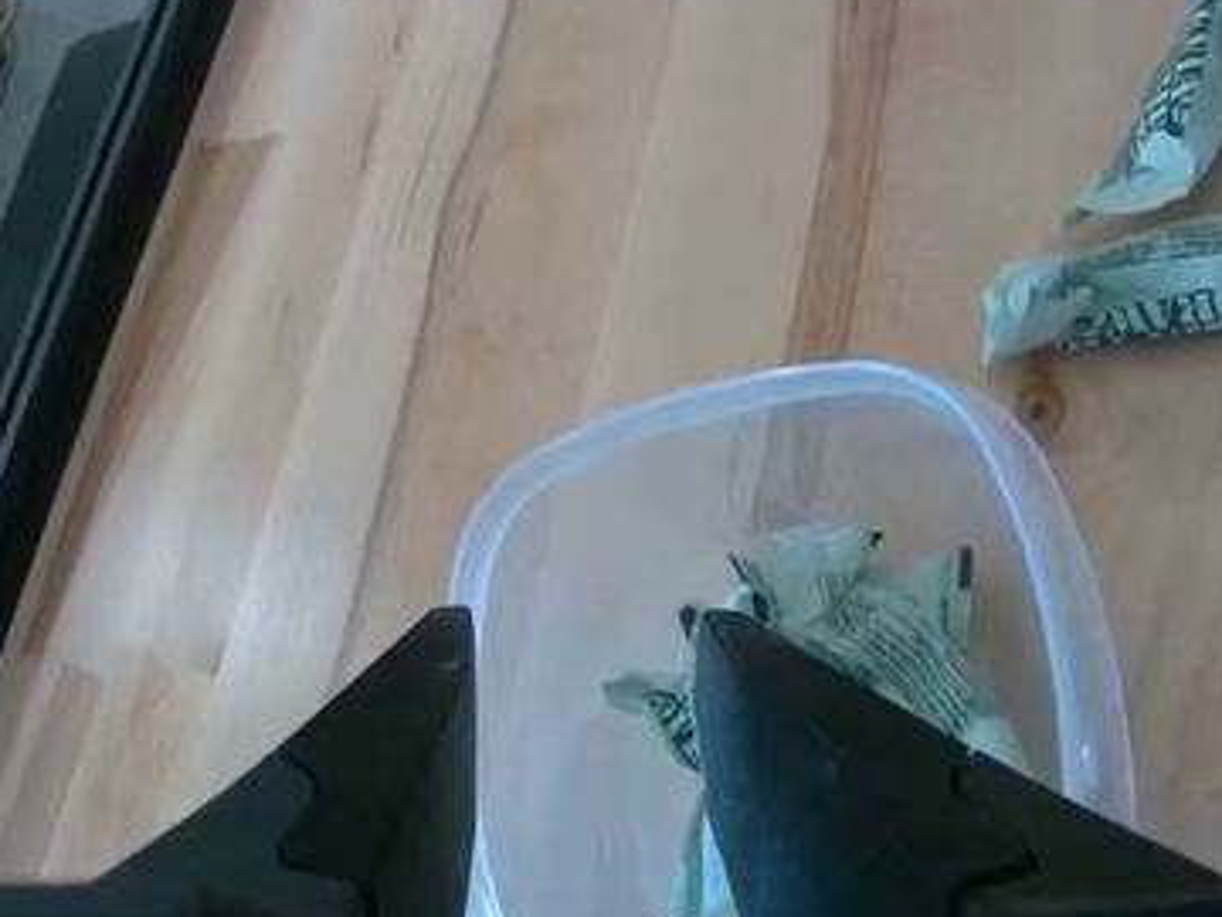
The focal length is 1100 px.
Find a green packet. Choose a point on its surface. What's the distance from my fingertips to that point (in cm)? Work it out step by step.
Where the fingertips would meet: pixel (590, 657), depth ≈ 11.0 cm
Green packet: pixel (1206, 273), depth ≈ 16.7 cm
Forward = object depth - fingertip depth = 16.7 - 11.0 = 5.7 cm
Right of the fingertips ≈ 10.0 cm
Down from the fingertips ≈ -4.9 cm
Distance = √(forward² + right² + down²) = √(5.7² + 10.0² + (-4.9)²) = 12.5 cm
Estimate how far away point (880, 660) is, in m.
0.163
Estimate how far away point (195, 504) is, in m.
0.306
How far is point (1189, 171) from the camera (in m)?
0.170
